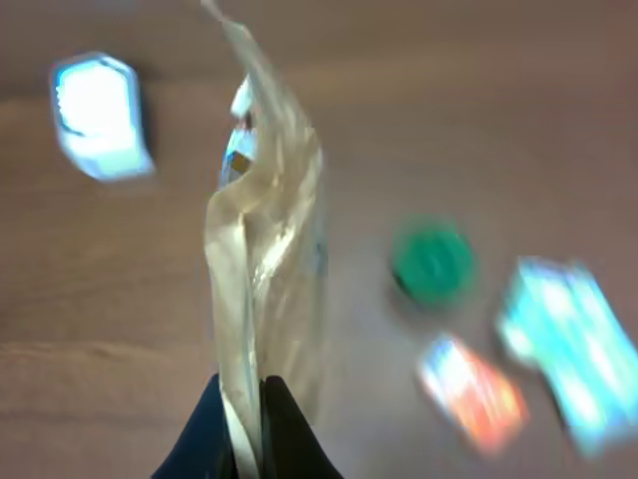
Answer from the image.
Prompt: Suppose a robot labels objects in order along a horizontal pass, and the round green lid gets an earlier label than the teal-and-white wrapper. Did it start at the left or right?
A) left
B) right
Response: A

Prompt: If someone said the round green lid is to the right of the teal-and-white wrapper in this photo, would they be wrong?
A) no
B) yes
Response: B

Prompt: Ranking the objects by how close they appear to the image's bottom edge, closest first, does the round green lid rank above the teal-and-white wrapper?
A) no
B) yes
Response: A

